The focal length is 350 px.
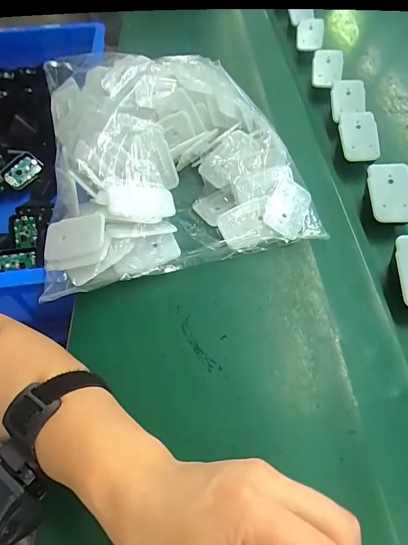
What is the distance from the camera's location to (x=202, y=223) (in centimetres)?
39.5

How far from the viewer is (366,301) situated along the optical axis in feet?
1.05

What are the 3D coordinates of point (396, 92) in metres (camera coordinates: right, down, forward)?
(0.266, -0.248, 0.484)

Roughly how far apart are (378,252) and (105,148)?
1.014 feet

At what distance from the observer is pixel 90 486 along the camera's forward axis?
19.2cm

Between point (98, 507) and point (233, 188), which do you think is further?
point (233, 188)

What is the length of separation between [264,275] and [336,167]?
0.18 m

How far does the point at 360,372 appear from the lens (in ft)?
0.96

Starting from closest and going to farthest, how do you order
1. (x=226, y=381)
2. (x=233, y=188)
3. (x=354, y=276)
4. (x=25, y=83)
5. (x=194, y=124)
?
(x=226, y=381), (x=354, y=276), (x=233, y=188), (x=194, y=124), (x=25, y=83)

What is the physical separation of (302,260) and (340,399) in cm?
13.6

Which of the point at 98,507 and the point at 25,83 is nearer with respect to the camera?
the point at 98,507

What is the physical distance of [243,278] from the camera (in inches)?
13.81

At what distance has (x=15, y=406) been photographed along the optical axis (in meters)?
0.24

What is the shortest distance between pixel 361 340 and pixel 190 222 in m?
0.21

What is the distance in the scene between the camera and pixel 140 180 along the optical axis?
14.79 inches

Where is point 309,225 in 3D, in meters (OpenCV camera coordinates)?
(0.111, -0.050, 0.370)

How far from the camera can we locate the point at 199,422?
0.29 m

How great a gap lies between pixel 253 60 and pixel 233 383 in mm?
482

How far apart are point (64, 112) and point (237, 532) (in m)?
0.46

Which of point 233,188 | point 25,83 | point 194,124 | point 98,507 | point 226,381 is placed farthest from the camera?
point 25,83

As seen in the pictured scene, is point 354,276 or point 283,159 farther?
point 283,159

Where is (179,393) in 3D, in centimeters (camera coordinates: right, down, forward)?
(-2.1, 10.5, 30.3)

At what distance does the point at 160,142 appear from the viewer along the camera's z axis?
0.40 metres
